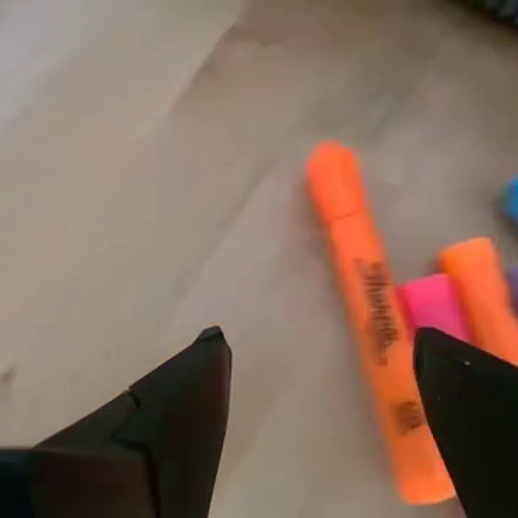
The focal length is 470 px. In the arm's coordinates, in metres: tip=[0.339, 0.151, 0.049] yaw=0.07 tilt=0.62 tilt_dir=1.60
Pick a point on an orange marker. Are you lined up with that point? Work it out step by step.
Orange marker: pixel (366, 301)
Going straight down, the gripper lands at: (302, 360)
Gap right in the image ≈ 0.019 m
Gap up in the image ≈ 0.017 m
Image right, in the arm's axes = (cos(yaw), sin(yaw)) = (cos(0.07), sin(0.07)) = (0.998, 0.070)
Image up, in the arm's axes = (-sin(yaw), cos(yaw)) = (-0.070, 0.998)
Move = gap right × image right + gap up × image up = 0.019 × (0.998, 0.070) + 0.017 × (-0.070, 0.998) = (0.018, 0.018) m
Goal = tip + move = (0.339, 0.151) + (0.018, 0.018) = (0.357, 0.169) m
Length of the move = √(0.018² + 0.018²) = 0.025 m
Lined up (within 0.02 m)? 0.025 ≥ 0.02, so no
